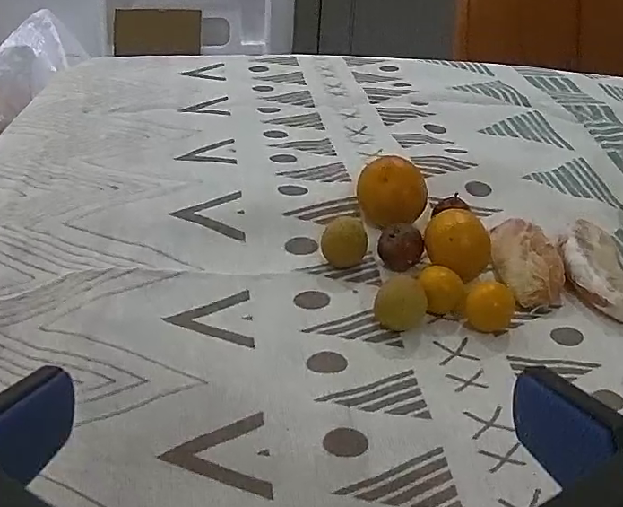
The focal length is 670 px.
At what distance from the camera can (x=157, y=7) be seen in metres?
1.713

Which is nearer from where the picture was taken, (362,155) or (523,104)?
(362,155)

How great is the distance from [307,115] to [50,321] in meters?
0.289

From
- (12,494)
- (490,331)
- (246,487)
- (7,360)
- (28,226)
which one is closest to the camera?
(12,494)

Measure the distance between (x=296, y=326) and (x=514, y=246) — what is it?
13.7 cm

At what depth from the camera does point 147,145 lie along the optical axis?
474mm

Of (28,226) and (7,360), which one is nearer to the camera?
(7,360)

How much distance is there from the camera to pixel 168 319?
32.4 centimetres

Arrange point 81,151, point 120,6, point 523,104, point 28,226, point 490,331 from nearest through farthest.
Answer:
point 490,331 → point 28,226 → point 81,151 → point 523,104 → point 120,6

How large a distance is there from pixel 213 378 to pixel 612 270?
0.231 meters

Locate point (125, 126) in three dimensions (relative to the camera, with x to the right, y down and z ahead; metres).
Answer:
(-0.145, -0.098, 0.501)

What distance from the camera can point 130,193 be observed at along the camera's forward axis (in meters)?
0.411

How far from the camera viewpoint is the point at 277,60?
63.3 centimetres

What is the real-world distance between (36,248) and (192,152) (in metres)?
0.145

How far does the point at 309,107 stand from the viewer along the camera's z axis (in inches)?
21.36

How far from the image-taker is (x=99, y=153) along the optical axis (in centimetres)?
45.9

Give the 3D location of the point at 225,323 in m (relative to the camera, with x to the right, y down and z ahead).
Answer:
(-0.042, 0.035, 0.328)

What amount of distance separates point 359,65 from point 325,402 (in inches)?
17.08

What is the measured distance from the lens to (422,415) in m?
0.282

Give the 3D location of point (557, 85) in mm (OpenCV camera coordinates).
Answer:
(252, -169, 635)

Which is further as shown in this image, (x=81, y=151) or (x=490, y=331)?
(x=81, y=151)

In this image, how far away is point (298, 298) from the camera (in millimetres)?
347

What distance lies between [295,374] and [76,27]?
1745 mm
